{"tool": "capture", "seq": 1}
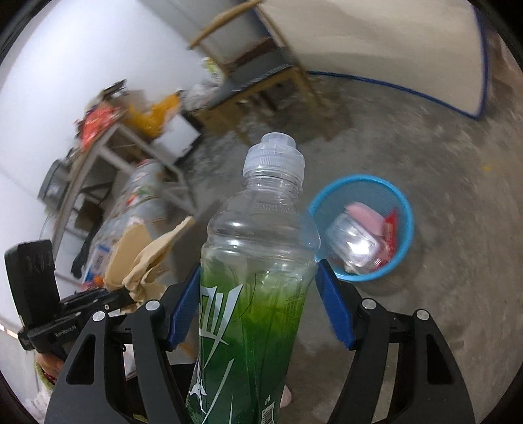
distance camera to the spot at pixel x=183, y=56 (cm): 145.2
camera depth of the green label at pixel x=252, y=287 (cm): 8.5
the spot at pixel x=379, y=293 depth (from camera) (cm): 46.7
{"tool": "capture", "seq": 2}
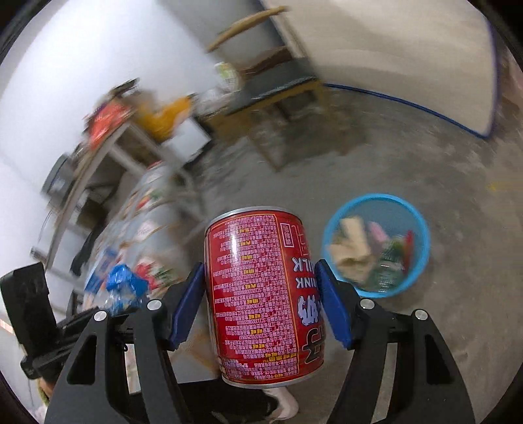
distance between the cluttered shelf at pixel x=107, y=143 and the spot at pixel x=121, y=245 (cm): 52.3
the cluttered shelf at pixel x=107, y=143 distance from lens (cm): 66.7
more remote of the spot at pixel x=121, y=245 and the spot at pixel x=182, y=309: spot at pixel x=121, y=245
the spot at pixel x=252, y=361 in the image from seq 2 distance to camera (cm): 7.1
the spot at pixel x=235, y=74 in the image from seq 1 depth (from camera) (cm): 78.5
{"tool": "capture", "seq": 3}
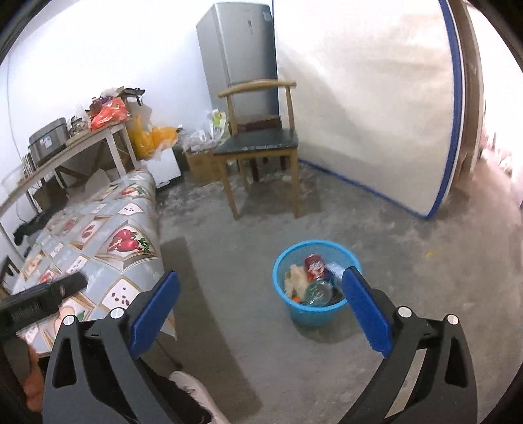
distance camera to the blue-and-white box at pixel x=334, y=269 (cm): 53.5
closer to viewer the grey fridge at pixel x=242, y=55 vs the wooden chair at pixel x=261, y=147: wooden chair
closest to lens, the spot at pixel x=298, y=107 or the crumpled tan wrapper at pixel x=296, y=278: crumpled tan wrapper at pixel x=296, y=278
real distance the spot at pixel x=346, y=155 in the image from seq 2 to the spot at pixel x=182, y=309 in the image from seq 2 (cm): 91.8
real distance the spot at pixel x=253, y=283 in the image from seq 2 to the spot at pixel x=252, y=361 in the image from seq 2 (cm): 3.7
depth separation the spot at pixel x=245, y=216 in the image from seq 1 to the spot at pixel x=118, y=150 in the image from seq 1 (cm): 132.3
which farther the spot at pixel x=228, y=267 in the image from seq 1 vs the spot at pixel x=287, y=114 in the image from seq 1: spot at pixel x=287, y=114 in the image from seq 1
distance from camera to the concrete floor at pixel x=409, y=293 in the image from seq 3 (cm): 57.7
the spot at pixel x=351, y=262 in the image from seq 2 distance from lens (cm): 43.6
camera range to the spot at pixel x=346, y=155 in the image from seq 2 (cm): 82.2
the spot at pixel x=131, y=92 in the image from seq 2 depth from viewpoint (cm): 136.6
